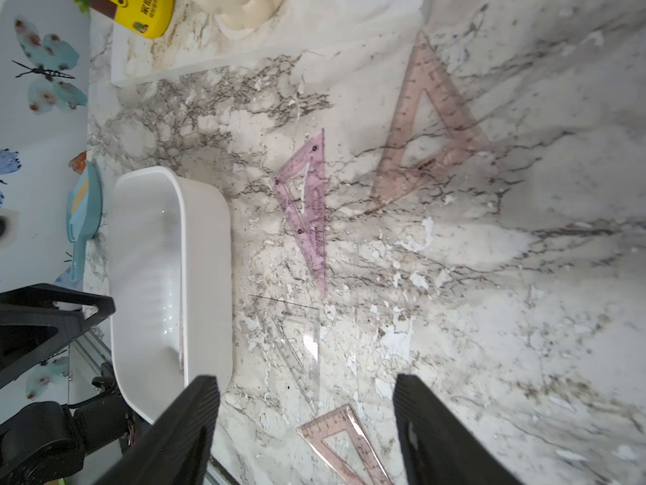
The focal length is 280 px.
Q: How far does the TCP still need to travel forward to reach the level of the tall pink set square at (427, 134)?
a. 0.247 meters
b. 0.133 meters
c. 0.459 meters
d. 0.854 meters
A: b
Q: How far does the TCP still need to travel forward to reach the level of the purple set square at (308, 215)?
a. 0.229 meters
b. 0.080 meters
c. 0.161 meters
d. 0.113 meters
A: c
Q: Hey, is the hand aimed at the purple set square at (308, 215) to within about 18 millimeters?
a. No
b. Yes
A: b
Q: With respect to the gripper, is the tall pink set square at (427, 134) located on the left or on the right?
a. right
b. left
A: a
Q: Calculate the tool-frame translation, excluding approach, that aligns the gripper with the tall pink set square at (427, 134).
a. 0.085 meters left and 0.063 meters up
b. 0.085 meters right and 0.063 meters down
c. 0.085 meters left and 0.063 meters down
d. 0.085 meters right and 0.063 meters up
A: d
